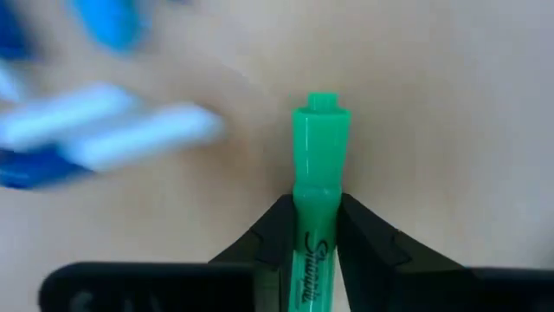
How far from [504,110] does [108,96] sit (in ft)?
0.428

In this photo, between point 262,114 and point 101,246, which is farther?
point 101,246

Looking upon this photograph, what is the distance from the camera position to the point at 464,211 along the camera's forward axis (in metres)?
0.102

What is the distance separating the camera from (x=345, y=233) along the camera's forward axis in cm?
7.3

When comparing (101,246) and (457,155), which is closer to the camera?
(457,155)

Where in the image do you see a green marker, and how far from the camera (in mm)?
[319, 138], 80 mm

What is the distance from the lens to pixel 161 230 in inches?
4.51

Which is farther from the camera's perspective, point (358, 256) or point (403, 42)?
point (403, 42)

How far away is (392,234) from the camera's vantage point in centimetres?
7.1

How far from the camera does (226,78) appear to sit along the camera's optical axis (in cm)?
9.4

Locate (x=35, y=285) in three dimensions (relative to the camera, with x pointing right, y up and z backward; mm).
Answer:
(-114, -59, -130)

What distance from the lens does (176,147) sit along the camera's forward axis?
103mm

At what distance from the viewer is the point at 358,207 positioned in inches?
3.53

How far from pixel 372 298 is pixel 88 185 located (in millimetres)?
111

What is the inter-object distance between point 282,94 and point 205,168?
39mm

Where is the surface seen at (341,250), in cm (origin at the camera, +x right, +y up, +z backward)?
(1.7, -2.5, -7.6)

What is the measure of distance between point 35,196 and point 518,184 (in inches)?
7.29

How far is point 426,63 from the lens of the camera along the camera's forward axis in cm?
8.7
